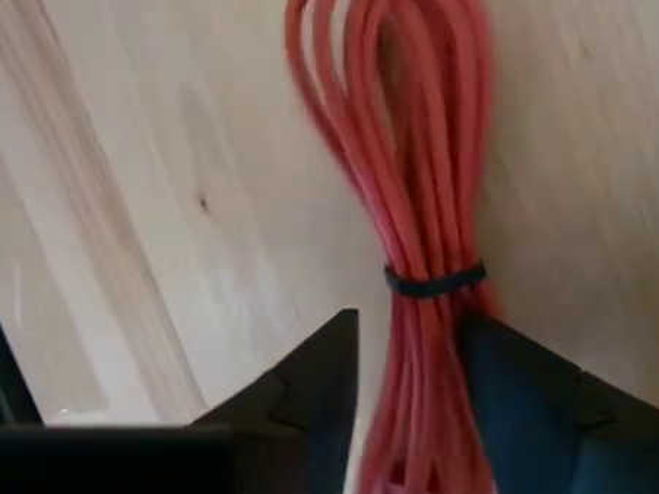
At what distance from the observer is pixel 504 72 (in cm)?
8.7

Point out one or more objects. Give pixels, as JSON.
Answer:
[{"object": "red cable", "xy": [411, 164]}, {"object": "black tie", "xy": [436, 278]}]

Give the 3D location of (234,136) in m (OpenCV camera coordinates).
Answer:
(-0.023, -0.027, 0.118)

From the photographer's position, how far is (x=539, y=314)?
3.71 inches

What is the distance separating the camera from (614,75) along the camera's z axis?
79mm

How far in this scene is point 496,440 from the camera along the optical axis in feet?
0.277

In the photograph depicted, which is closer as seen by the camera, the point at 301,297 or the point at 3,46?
the point at 301,297

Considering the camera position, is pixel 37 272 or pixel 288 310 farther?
pixel 37 272

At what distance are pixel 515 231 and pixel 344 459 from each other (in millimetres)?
55

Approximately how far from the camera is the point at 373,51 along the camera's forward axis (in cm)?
9.1

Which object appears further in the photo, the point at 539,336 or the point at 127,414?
the point at 127,414

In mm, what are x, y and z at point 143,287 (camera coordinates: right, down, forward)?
(-54, 12, 144)

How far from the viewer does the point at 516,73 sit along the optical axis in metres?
0.086

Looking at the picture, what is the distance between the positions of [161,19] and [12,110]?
6.5 cm

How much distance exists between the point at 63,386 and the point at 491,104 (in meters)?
0.170

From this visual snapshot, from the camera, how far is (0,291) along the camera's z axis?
179 millimetres

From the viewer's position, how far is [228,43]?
112 millimetres
